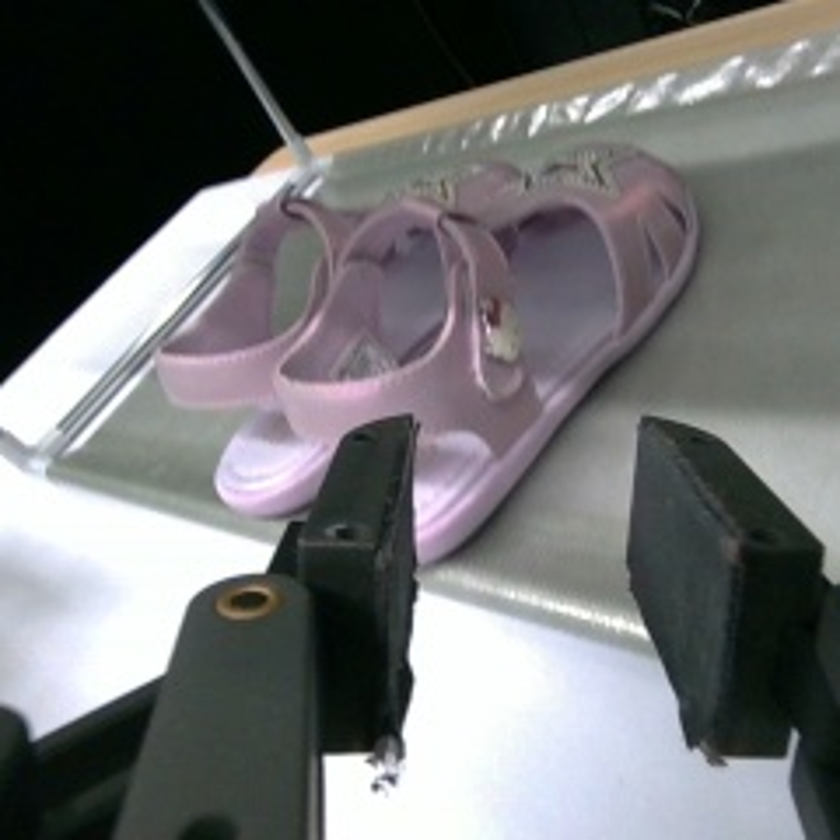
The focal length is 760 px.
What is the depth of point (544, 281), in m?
0.282
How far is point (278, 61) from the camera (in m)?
1.345
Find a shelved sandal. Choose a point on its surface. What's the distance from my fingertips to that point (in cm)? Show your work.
Where the fingertips would meet: at (510, 464), depth: about 11.2 cm
Shelved sandal: at (551, 306), depth: about 27.0 cm
Ahead = object depth - fingertip depth = 27.0 - 11.2 = 15.8 cm
Right of the fingertips: about 2.7 cm
Down from the fingertips: about -4.7 cm
Straight-line distance = sqrt(ahead^2 + right^2 + down^2) = sqrt(15.8^2 + 2.7^2 + (-4.7)^2) = 16.7 cm
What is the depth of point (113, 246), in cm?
110.9
